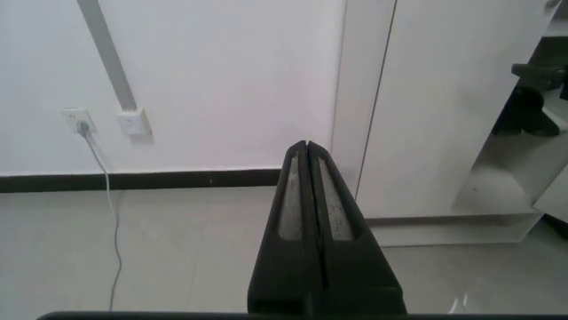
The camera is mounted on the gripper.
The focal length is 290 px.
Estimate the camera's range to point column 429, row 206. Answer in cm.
62.8
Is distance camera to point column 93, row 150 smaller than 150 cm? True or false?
True.
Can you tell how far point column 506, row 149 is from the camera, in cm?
69.8
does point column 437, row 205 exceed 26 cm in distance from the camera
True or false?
True.
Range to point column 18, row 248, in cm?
70.7
